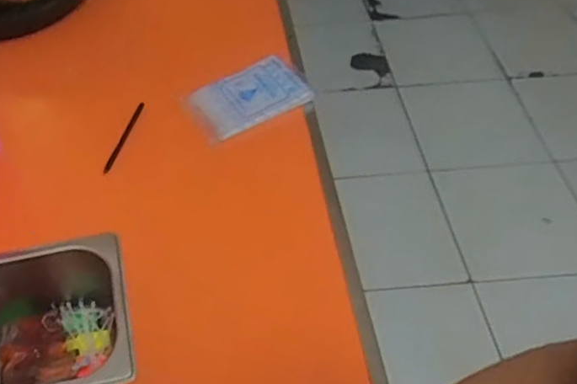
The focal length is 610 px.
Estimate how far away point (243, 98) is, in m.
0.88
